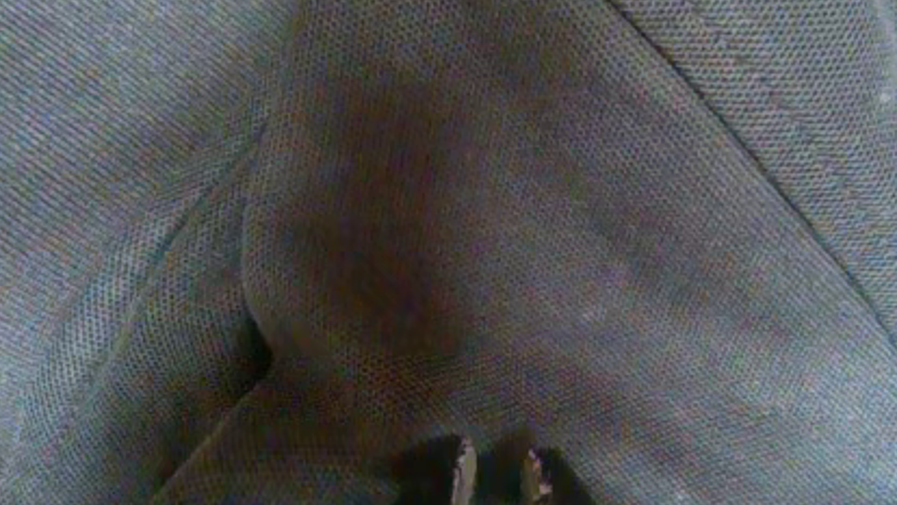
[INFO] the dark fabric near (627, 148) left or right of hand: right
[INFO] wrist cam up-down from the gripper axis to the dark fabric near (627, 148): 4 cm up
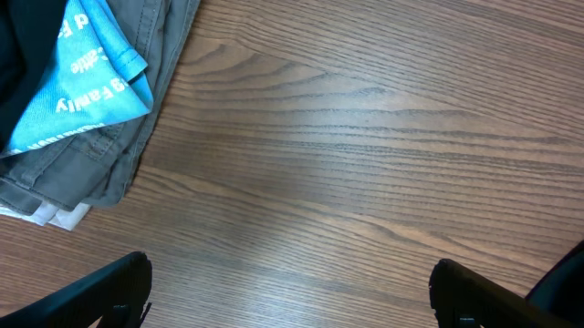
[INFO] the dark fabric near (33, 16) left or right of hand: left
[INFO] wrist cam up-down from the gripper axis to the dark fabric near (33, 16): 7 cm up
